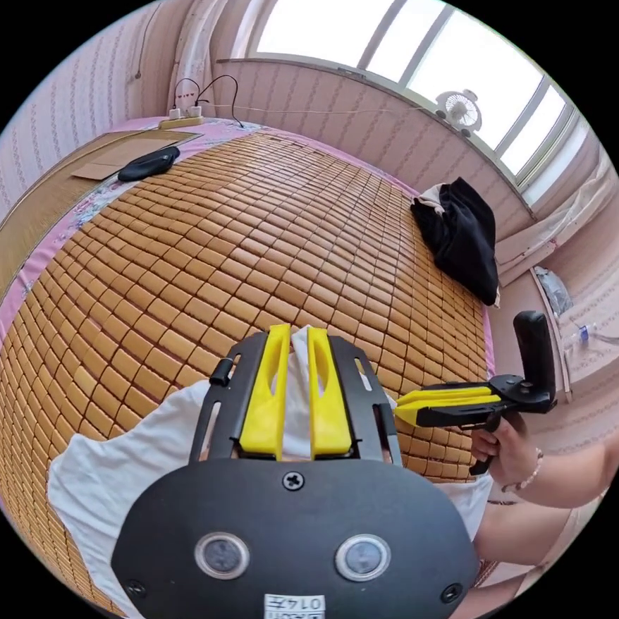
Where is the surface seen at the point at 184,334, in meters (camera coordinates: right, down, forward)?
(-0.121, 0.022, 0.169)

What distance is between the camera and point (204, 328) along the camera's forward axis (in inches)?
7.00

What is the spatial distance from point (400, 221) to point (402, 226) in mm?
23

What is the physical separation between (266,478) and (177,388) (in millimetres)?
148

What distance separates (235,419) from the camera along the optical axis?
6.3 centimetres

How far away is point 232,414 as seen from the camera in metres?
0.064

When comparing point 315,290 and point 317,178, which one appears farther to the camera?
point 317,178

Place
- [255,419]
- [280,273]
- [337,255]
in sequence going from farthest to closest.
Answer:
1. [337,255]
2. [280,273]
3. [255,419]

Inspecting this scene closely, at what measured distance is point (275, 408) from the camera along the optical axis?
6.9cm

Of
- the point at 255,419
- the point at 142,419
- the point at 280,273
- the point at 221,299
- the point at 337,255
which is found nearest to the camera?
the point at 255,419

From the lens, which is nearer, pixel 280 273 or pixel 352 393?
pixel 352 393

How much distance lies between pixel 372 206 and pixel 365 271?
0.222 m

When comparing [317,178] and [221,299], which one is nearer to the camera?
[221,299]

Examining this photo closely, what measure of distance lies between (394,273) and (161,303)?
32.4 cm

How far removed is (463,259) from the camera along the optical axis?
13.01 inches

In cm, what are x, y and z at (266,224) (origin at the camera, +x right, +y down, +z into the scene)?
(-6.2, -12.5, 27.5)

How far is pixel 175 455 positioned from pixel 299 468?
0.149m

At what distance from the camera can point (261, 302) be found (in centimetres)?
21.0

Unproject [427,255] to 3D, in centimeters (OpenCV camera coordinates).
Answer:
(25.1, -11.8, 37.6)

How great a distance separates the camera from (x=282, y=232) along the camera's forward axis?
0.903ft

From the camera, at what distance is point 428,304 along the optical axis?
0.971ft

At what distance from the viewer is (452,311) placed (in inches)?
12.30

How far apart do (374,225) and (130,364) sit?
1.412 feet
